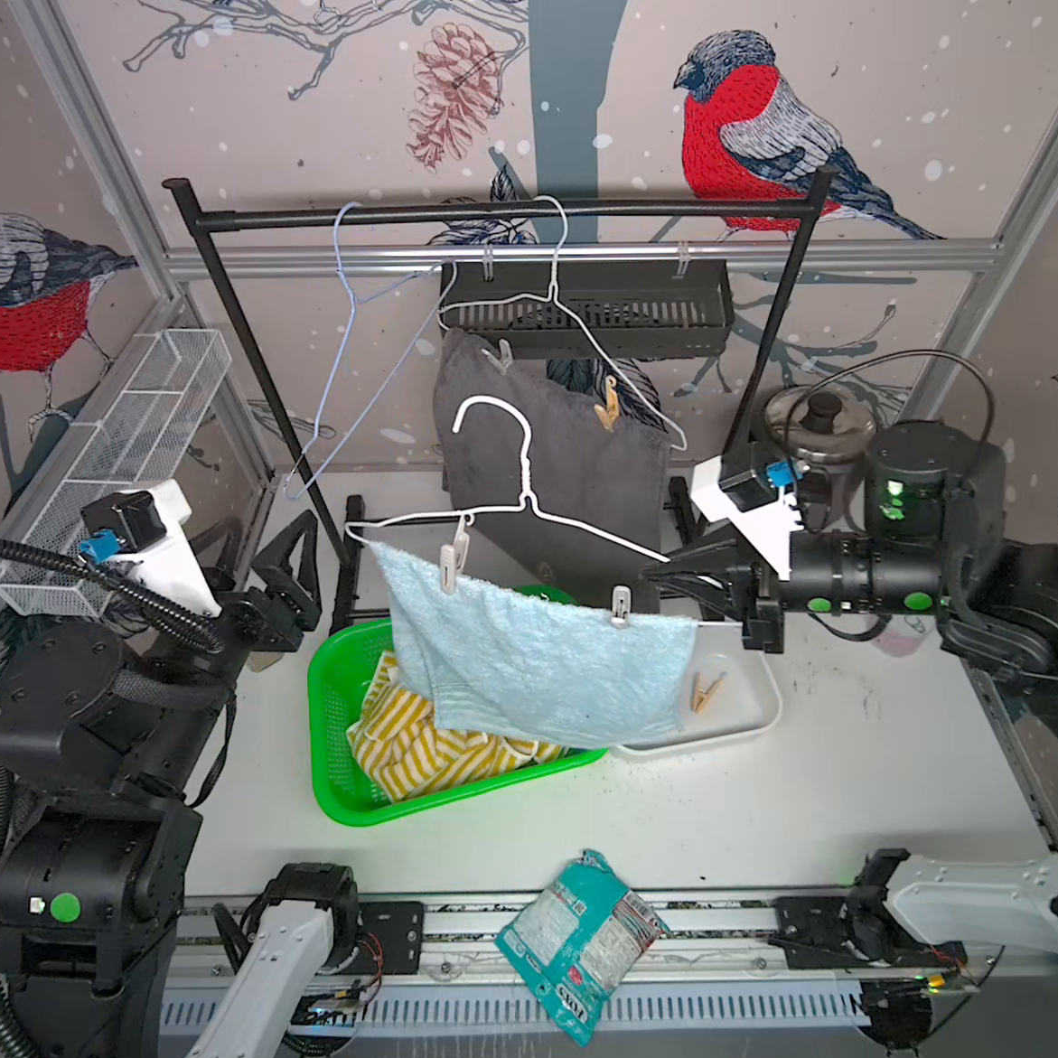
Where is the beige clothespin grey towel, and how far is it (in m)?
(505, 360), 0.817 m
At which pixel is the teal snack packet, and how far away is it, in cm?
(586, 937), 71.7 cm
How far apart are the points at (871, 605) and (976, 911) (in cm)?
32.3
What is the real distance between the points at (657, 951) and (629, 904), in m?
0.059
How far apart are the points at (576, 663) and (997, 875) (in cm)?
39.0
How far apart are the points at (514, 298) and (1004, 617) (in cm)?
56.7
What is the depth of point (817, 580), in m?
0.438
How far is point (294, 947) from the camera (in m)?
0.590
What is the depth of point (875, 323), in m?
1.065
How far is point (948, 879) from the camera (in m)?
0.598
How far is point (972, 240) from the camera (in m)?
0.947
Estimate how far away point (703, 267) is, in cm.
92.9
